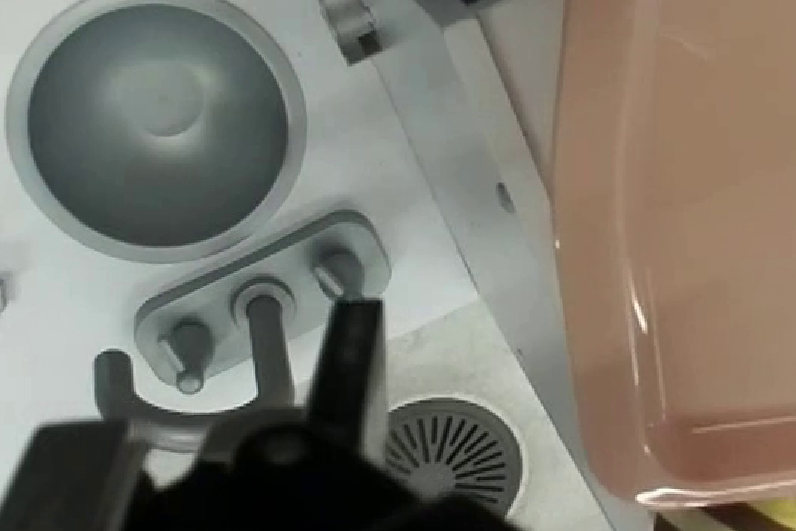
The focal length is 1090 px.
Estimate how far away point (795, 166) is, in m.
0.206
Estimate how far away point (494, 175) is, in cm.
26.9
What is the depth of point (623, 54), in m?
0.186
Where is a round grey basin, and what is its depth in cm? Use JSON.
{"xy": [157, 112], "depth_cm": 63.6}
